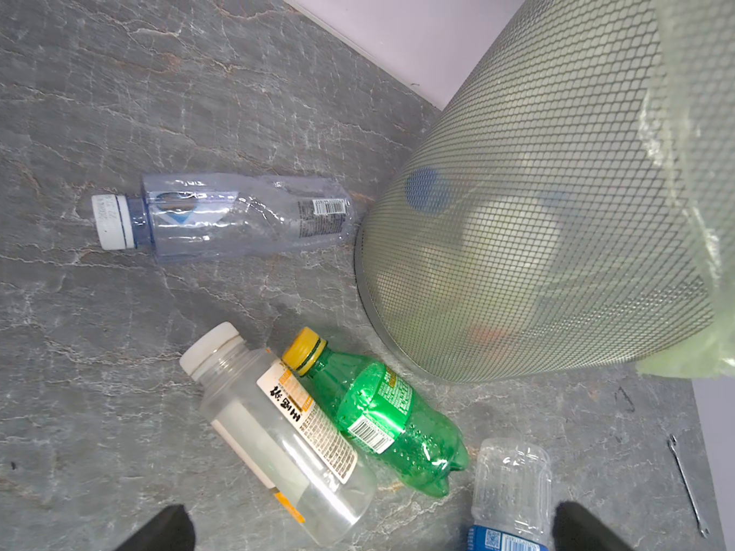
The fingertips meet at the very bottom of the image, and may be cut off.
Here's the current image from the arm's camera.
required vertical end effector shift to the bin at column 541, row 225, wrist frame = 43 mm up
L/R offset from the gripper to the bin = 96 mm to the right
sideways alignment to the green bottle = 17 mm to the right
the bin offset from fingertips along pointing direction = 132 mm
